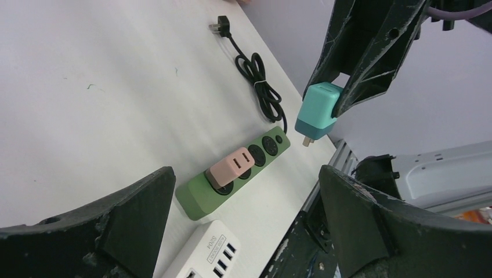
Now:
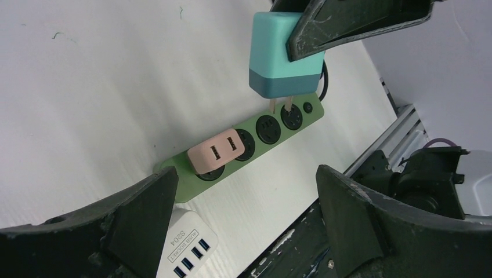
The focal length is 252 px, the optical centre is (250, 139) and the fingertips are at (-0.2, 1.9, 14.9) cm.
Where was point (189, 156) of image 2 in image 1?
[211, 172]
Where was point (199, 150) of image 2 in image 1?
[225, 162]
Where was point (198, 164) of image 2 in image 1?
[221, 176]
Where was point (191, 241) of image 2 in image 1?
[221, 245]
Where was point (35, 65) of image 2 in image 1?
[76, 109]
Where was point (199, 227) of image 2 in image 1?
[225, 233]
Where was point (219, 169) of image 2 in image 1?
[230, 185]
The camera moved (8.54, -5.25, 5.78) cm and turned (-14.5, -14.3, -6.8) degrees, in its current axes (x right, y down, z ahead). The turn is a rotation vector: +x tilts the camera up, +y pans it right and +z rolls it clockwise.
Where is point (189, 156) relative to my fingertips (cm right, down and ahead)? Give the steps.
In image 1: (211, 172)
Lens distortion: small
With the camera's turn undone = (211, 172) rotated by (14.5, 14.3, 6.8) degrees = (275, 107)
Parallax in x = 275 − 189 = 86 px
Pixels from centre = 275 − 250 = 25 px
Depth = (focal length × move right − pixels from centre × move ahead) ÷ parallax = (252 × 8.54 − 25 × 5.78) ÷ 86 = (2152.08 − 144.5) ÷ 86 = 2007.58 ÷ 86 = 23.3 cm
Right of the camera = (x − centre x) × depth ÷ focal length = (189 − 250) × 23.3 ÷ 252 = -5.6 cm
Down from the camera = (y − centre y) × depth ÷ focal length = (156 − 139) × 23.3 ÷ 252 = 1.6 cm
From the fingertips = (right, down, depth) − fingertips = (-5.6, 1.6, 23.3) − (-0.2, 1.9, 14.9) = (-5.4, -0.3, 8.4) cm
If I closed now, would that point be between the fingertips? no
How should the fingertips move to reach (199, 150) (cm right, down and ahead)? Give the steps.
In image 1: (225, 162)
Lens distortion: small
With the camera's turn undone = (225, 162) rotated by (14.5, 14.3, 6.8) degrees = (290, 98)
Parallax in x = 290 − 199 = 91 px
Pixels from centre = 290 − 250 = 40 px
Depth = (focal length × move right − pixels from centre × move ahead) ÷ parallax = (252 × 8.54 − 40 × 5.78) ÷ 91 = (2152.08 − 231.2) ÷ 91 = 1920.88 ÷ 91 = 21.1 cm
Right of the camera = (x − centre x) × depth ÷ focal length = (199 − 250) × 21.1 ÷ 252 = -4.3 cm
Down from the camera = (y − centre y) × depth ÷ focal length = (150 − 139) × 21.1 ÷ 252 = 0.9 cm
From the fingertips = (right, down, depth) − fingertips = (-4.3, 0.9, 21.1) − (-0.2, 1.9, 14.9) = (-4.1, -1.0, 6.2) cm
If I closed now, would that point be between the fingertips? no
